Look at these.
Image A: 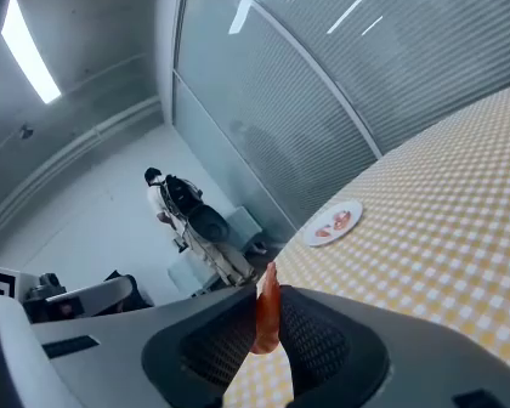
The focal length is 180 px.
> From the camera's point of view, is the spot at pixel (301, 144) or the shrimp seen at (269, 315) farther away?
spot at pixel (301, 144)
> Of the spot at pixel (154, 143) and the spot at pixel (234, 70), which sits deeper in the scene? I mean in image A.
spot at pixel (154, 143)
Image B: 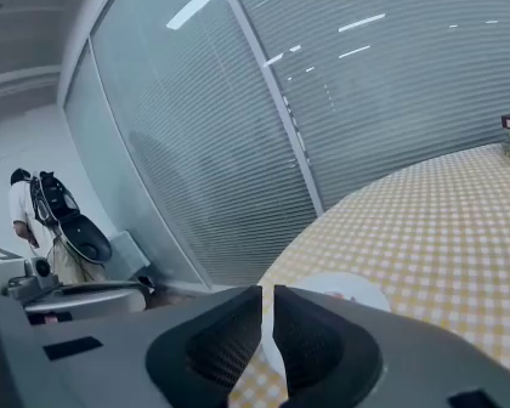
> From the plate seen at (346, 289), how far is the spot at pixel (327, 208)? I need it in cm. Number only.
58
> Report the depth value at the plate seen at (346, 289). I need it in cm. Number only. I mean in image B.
21
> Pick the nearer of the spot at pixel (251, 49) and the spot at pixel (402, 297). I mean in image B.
spot at pixel (402, 297)
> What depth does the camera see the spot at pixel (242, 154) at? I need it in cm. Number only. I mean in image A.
167
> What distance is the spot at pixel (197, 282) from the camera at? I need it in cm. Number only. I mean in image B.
153
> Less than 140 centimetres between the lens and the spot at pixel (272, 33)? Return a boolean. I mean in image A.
true
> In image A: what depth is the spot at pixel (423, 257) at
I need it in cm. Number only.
17
